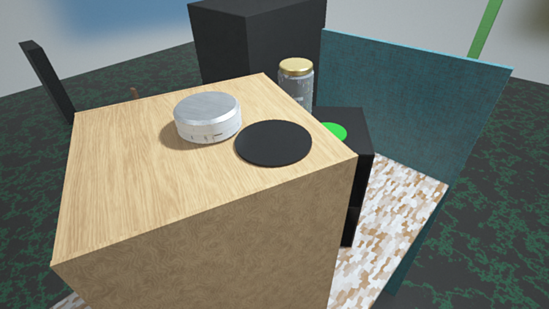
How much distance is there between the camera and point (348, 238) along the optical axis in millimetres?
870

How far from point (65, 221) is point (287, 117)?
277 millimetres

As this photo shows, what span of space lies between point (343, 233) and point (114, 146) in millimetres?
721

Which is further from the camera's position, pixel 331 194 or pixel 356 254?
pixel 356 254

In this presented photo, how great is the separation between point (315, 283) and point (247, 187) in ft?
0.93

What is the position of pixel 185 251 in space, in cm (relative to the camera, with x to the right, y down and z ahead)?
(-9.1, 10.0, 29.0)

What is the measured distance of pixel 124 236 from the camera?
249mm

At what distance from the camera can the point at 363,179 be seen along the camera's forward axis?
0.71 m

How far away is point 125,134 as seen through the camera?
0.38m

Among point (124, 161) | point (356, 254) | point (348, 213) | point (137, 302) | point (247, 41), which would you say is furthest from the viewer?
point (247, 41)

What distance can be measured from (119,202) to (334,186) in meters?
0.23

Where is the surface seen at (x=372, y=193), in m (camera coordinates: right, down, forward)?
(0.356, 0.141, 1.019)

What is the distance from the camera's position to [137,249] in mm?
260

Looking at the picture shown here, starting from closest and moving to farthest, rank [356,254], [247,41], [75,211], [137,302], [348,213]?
[75,211], [137,302], [356,254], [348,213], [247,41]

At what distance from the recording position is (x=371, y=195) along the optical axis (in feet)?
3.31

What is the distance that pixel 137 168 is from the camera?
32.0cm

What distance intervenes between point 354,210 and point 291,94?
385 mm

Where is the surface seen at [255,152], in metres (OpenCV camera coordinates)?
(-0.022, -0.003, 0.331)

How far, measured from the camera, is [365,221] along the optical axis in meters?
0.92

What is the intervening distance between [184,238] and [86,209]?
9.9cm

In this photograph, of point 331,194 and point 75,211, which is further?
point 331,194

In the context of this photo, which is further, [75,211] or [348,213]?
[348,213]

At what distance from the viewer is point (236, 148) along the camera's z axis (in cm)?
33.9
